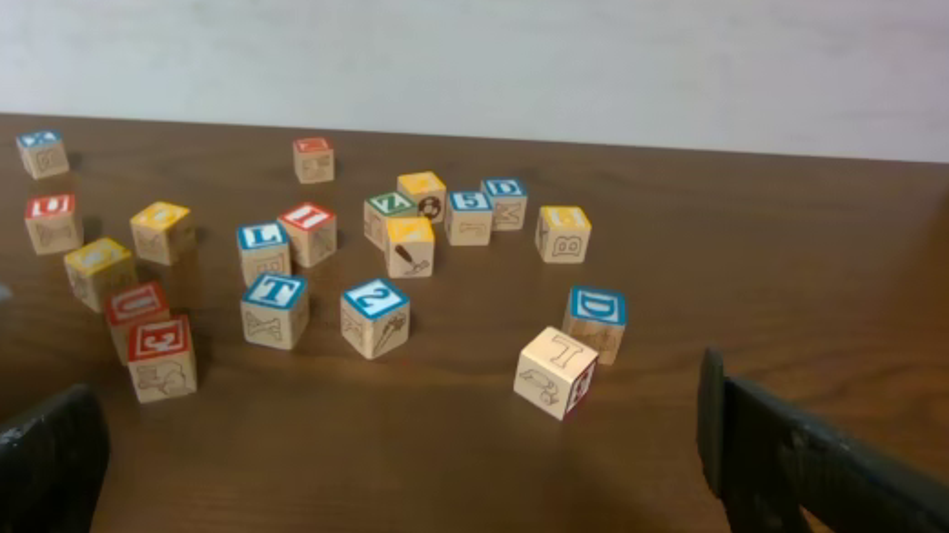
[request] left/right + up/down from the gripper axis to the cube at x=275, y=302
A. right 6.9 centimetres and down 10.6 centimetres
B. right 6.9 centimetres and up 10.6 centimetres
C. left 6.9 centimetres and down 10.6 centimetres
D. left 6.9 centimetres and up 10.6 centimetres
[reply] C
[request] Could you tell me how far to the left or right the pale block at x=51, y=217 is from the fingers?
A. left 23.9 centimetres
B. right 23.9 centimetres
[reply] A
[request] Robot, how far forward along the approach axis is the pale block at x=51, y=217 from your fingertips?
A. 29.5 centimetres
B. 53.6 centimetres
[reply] A
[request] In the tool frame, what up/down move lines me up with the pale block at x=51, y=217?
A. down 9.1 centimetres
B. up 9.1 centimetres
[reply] A
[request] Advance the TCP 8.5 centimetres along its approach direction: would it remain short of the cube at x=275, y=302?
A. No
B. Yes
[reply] B
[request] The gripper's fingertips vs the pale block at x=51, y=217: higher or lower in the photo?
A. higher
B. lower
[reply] B
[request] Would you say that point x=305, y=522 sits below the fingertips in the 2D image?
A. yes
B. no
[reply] A
